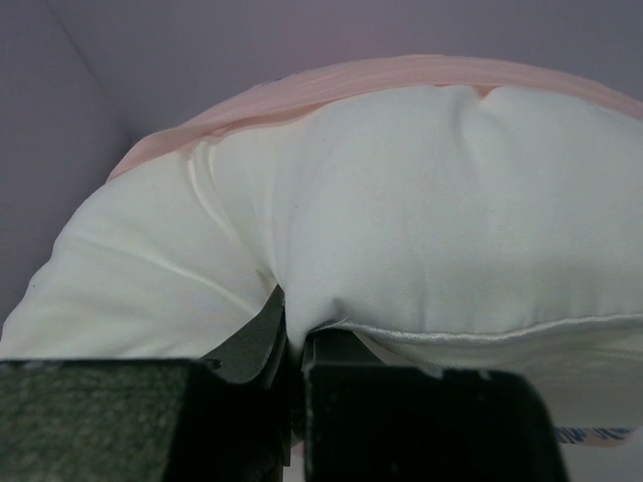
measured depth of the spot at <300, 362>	8.4 cm.
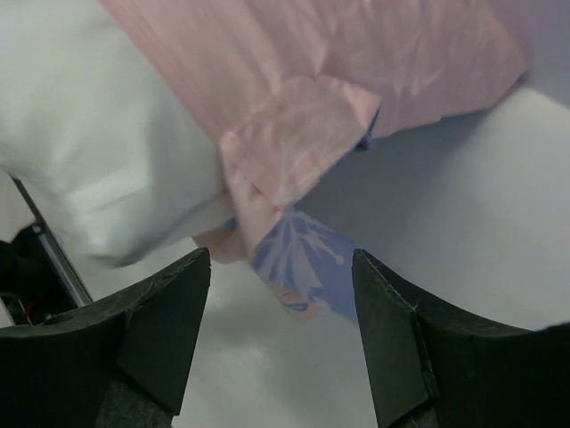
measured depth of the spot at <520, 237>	44.4 cm.
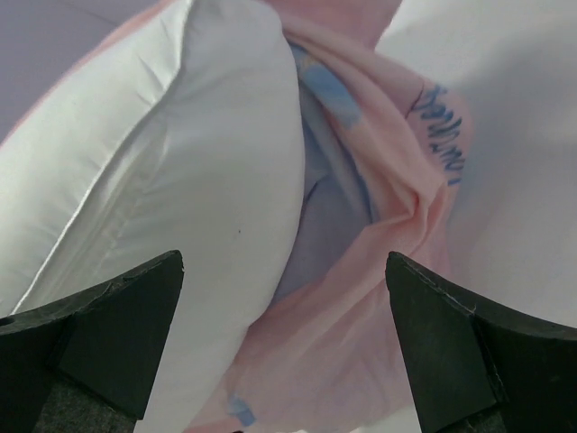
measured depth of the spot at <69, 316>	7.9 cm.
